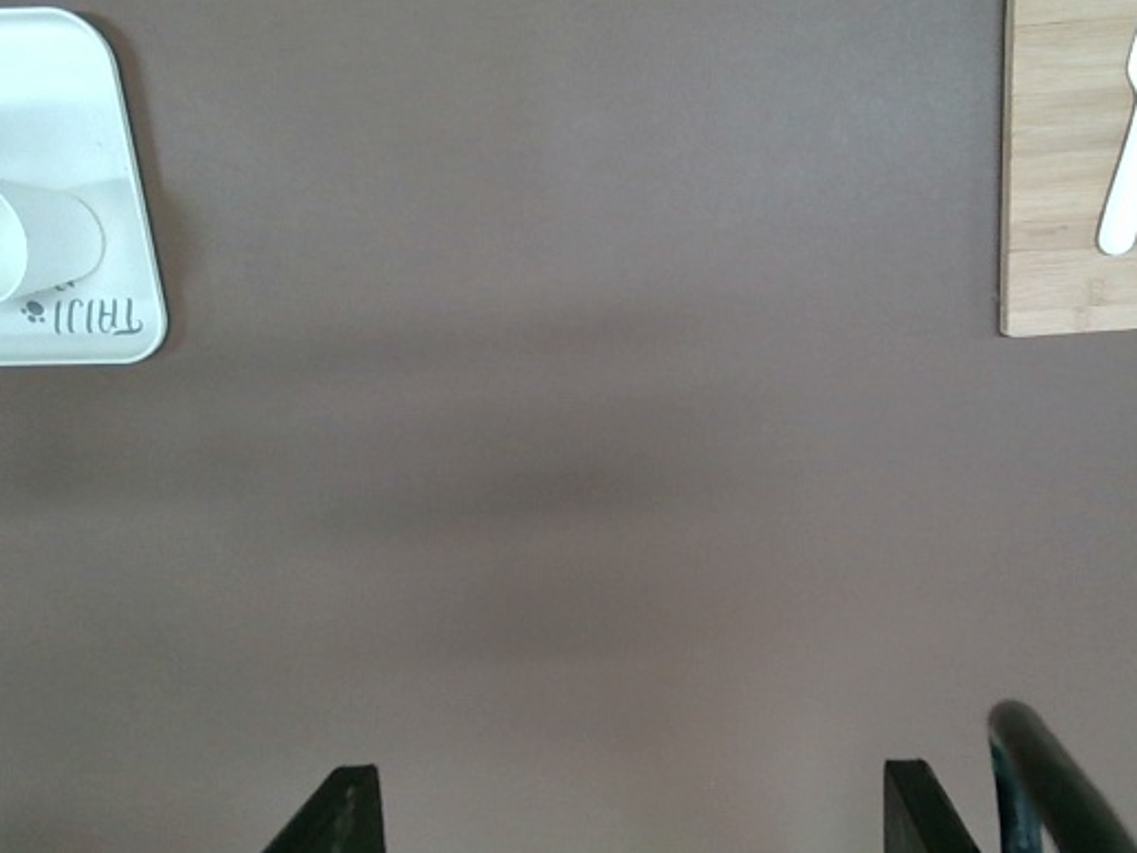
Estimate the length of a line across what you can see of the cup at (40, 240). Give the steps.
Actual size ~ 6.3 cm
Opposite edges: (40, 188), (40, 289)
Size in pixels = 289 - 188 = 101 px
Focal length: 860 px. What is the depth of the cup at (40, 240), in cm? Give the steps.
Depth = focal length * actual size / size in pixels = 860 * 6.3 / 101 = 53.6 cm
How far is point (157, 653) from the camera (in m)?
0.656
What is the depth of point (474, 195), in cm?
55.4
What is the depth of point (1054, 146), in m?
0.529
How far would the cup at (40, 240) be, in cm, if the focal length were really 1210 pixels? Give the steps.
Depth = focal length * actual size / size in pixels = 1210 * 6.3 / 101 = 75.5 cm
